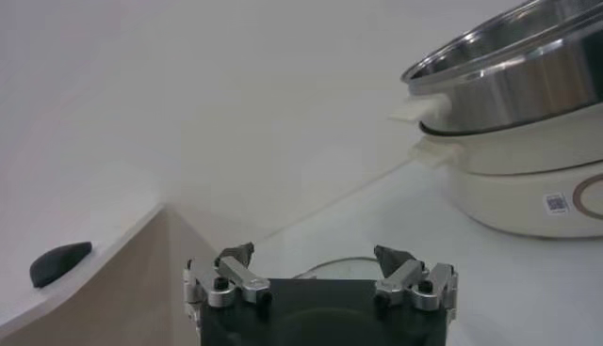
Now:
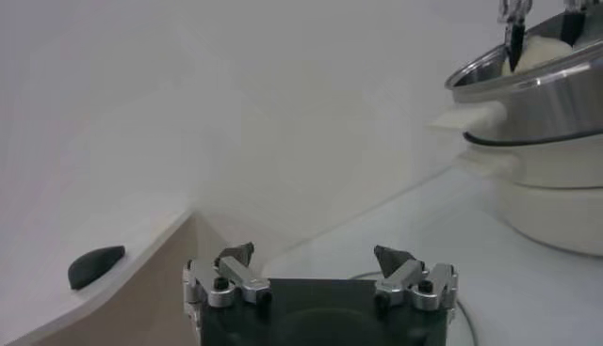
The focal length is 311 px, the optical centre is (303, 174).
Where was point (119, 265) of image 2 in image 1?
[85, 261]
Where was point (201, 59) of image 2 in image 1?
[167, 52]
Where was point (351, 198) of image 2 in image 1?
[322, 190]
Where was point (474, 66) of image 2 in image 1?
[429, 60]
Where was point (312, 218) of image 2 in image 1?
[284, 210]
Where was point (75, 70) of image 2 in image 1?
[33, 62]
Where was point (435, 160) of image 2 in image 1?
[402, 151]
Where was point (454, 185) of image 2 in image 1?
[419, 175]
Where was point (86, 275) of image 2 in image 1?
[49, 273]
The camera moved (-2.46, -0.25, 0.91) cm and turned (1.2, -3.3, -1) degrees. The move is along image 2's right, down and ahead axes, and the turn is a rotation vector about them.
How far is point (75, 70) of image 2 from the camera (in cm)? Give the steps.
In image 1: (33, 62)
Lens distortion: small
With the camera's turn undone = (33, 62) rotated by (-1.2, 3.3, 1) degrees = (67, 70)
Shift in x = 67 - 75 = -8 px, too small to triangulate
Depth by eye ≈ 59.9 cm
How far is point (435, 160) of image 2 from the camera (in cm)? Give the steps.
In image 1: (402, 151)
Lens distortion: small
With the camera's turn undone = (402, 151) rotated by (-1.2, 3.3, 1) degrees = (422, 159)
Shift in x = 422 - 435 = -13 px
Pixels from centre = 422 - 303 = 119 px
Depth = (focal length × move right - pixels from centre × move ahead) / shift = (311 × (-2.46) - 119 × 0.91) / (-13) = (-765.06 - 108.29) / (-13) = -873.35 / (-13) = 67.2 cm
